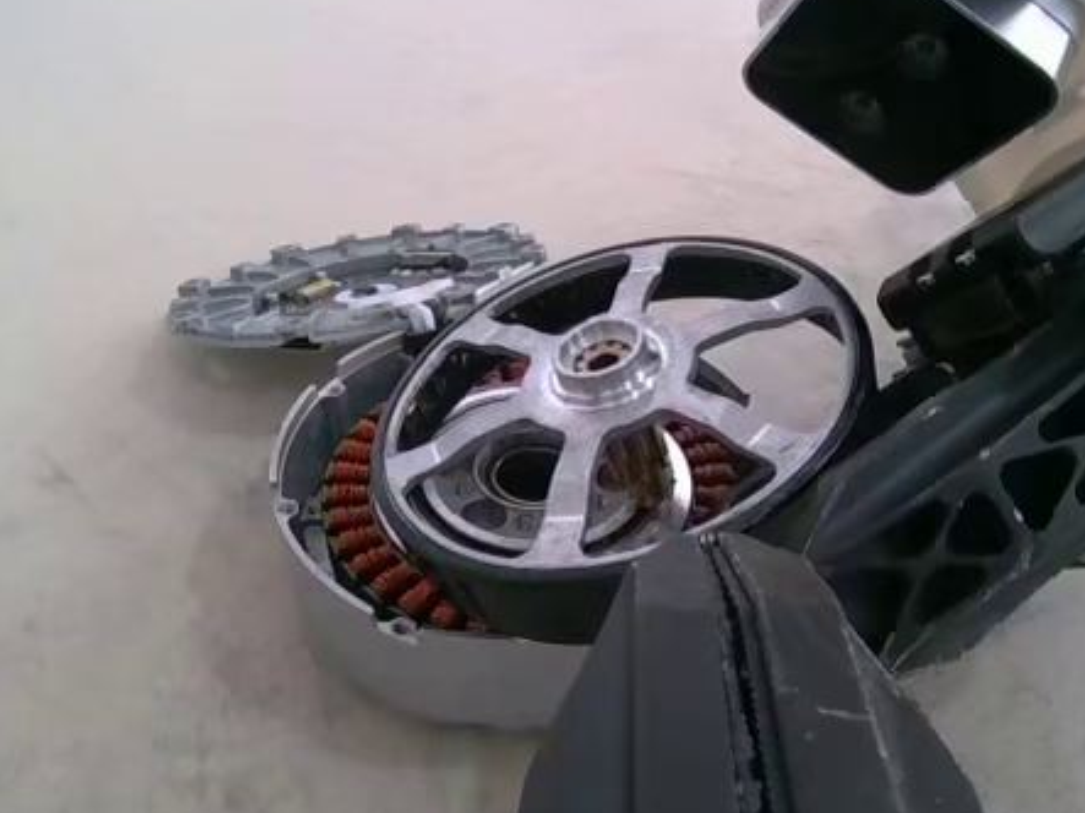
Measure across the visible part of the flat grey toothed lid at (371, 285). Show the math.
True size ≈ 9.1 cm
Edge pixels: (170, 321), (544, 256)
Size in pixels = √((544 - 170)² + (321 - 256)²) = 380 px
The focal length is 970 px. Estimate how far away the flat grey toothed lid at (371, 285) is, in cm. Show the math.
Distance = focal length · true size / size in pixels = 970 · 9.1 / 380 = 23.2 cm
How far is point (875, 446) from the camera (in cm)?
11.8
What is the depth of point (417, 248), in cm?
24.1
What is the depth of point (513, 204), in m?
0.301
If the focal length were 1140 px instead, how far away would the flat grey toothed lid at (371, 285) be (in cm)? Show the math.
Distance = focal length · true size / size in pixels = 1140 · 9.1 / 380 = 27.3 cm
